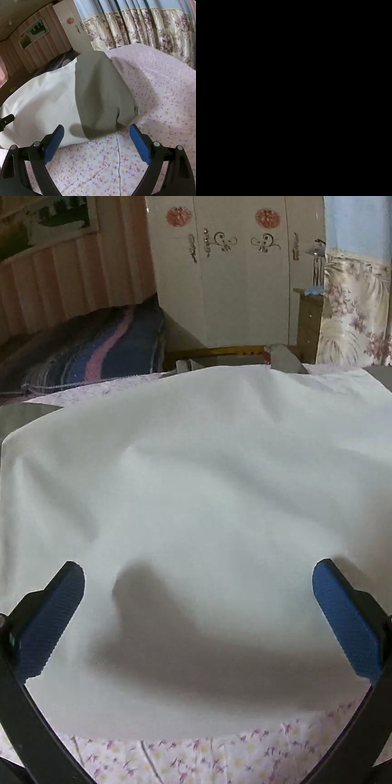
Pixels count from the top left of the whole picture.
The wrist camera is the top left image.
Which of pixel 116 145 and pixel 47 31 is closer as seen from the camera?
pixel 116 145

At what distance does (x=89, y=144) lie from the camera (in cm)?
14.1

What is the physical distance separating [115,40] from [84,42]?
2.166m

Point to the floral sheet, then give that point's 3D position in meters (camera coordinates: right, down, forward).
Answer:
[164, 105], at (0.118, 0.013, 0.134)

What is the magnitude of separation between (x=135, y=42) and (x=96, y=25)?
26.3 centimetres

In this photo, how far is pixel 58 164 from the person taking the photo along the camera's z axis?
125 millimetres

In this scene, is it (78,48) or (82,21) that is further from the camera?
(78,48)

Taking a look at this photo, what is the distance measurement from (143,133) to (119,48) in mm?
459

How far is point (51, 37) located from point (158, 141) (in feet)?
11.446

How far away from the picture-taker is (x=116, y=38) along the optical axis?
0.452 metres

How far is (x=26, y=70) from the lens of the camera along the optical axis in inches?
108.82

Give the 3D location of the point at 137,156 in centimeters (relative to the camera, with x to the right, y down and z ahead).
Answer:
(5.6, 8.1, 10.2)

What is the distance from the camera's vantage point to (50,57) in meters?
2.811

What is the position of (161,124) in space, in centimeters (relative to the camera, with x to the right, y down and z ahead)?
(10.0, 4.2, 11.5)

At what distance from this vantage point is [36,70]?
2705mm

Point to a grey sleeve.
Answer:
(100, 98)

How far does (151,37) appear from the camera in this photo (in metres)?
0.422

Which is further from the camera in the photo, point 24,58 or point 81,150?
point 24,58

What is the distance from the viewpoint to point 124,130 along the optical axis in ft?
0.456
